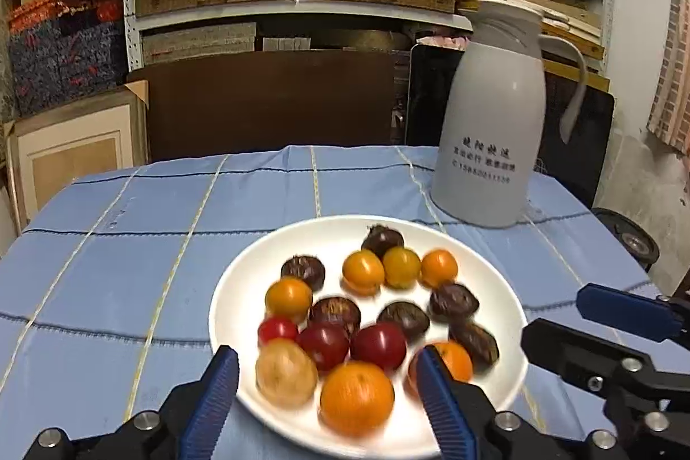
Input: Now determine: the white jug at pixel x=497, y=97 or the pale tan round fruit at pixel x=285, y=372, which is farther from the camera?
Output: The white jug
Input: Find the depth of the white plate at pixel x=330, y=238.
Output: Approx. 36.2 centimetres
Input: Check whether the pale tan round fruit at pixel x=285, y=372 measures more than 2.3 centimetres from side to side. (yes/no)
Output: Yes
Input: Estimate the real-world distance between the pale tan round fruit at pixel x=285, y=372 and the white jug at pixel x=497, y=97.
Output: Approx. 37.5 centimetres
